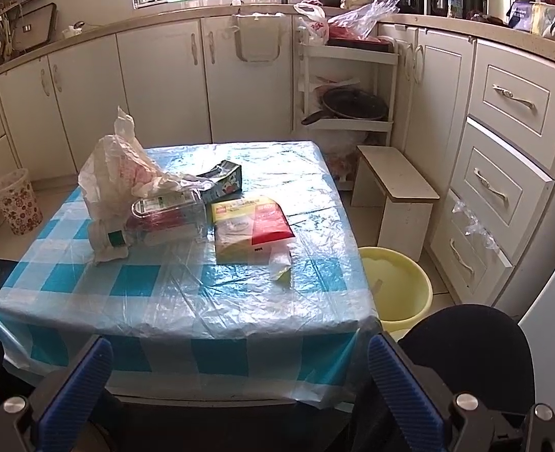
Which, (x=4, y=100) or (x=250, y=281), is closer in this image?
(x=250, y=281)

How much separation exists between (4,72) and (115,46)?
0.644m

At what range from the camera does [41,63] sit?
3.313 feet

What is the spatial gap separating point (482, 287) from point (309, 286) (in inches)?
23.33

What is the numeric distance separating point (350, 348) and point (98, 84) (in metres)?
1.437

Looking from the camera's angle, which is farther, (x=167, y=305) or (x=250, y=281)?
(x=250, y=281)

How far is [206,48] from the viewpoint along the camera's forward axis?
44.42 inches

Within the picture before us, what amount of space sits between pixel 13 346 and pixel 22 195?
1136mm

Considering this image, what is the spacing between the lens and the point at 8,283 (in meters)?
0.321

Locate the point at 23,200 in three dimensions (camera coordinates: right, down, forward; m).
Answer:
(-1.101, -0.139, 1.047)

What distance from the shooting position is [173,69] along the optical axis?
3.830ft

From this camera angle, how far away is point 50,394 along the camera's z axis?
0.061 m

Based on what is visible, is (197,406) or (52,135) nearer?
(197,406)

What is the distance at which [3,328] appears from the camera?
0.265m

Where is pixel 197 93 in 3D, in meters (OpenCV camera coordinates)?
(-0.332, -0.578, 1.244)

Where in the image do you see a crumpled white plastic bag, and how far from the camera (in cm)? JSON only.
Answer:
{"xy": [118, 169], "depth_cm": 37.7}

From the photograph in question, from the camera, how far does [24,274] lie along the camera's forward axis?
1.121ft

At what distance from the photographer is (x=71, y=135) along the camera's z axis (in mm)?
1260

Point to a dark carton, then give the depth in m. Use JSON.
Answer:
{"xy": [223, 181], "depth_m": 0.486}

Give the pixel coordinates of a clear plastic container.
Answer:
[166,214]

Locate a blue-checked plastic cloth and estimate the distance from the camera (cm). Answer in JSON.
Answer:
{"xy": [189, 296], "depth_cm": 33.4}

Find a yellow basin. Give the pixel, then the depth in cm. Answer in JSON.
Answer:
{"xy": [396, 286], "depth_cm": 68.3}

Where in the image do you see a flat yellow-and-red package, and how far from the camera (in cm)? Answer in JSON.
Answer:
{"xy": [248, 227], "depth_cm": 40.7}
